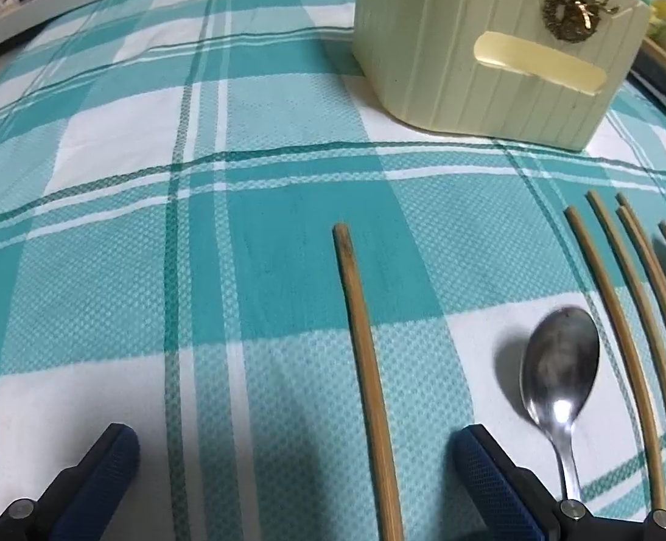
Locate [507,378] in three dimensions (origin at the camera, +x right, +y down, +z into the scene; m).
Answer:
(0.062, 0.035, 0.118)

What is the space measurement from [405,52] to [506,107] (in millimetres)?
63

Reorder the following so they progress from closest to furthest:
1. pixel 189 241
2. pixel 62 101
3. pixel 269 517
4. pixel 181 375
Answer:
pixel 269 517 < pixel 181 375 < pixel 189 241 < pixel 62 101

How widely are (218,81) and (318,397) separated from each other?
0.20m

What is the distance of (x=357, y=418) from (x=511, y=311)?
0.240 ft

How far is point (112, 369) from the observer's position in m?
0.11

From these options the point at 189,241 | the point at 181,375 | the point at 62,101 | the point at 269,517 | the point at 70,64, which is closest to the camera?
the point at 269,517

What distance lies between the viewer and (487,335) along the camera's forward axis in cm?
12.7

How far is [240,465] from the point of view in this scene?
0.313 feet

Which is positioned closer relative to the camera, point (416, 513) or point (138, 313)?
point (416, 513)

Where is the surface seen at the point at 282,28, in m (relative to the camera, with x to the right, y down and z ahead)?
(-0.036, -0.208, 0.270)

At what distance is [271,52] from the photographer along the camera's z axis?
23.9cm

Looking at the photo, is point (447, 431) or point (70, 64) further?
point (70, 64)

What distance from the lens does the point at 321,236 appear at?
0.474ft

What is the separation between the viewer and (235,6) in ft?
1.02

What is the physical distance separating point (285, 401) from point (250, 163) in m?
0.11

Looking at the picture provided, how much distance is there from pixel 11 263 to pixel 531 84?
27.5 cm

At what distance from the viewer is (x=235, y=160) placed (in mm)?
167

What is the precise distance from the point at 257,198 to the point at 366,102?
9.9 centimetres

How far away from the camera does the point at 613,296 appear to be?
0.14m

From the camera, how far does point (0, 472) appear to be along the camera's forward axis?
0.259 ft

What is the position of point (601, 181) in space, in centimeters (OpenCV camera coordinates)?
(17.5, -6.4, 19.5)

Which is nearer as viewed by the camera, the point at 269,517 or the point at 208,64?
the point at 269,517
